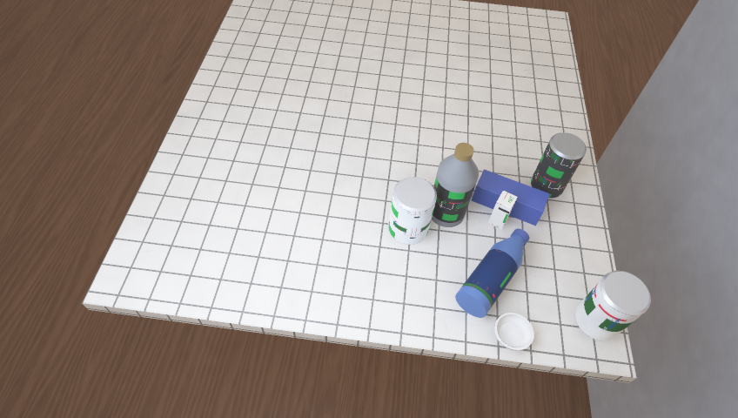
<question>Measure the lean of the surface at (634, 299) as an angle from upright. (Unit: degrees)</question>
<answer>90</answer>
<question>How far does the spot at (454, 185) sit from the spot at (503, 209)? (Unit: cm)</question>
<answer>12.0</answer>
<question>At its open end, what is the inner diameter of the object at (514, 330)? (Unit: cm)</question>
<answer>5.7</answer>
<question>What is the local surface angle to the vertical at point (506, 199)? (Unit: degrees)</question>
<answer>89</answer>
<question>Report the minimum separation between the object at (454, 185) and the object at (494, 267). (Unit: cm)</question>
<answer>7.9</answer>
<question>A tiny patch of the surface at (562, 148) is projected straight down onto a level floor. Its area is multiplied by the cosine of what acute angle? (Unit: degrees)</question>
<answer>2</answer>
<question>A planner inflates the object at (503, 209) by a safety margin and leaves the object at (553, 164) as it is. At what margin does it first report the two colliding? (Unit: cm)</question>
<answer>9.0</answer>
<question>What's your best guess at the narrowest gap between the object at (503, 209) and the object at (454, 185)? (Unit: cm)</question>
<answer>4.5</answer>
